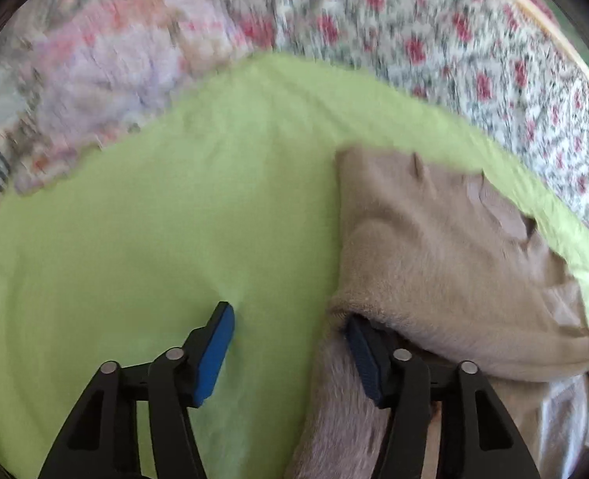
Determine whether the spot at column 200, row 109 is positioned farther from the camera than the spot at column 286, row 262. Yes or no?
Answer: yes
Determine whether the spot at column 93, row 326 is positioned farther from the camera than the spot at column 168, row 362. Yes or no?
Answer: yes
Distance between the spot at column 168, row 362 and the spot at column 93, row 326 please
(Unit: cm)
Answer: 10.2
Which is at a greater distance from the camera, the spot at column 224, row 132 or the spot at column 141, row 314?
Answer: spot at column 224, row 132
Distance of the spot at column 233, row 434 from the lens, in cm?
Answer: 9.6
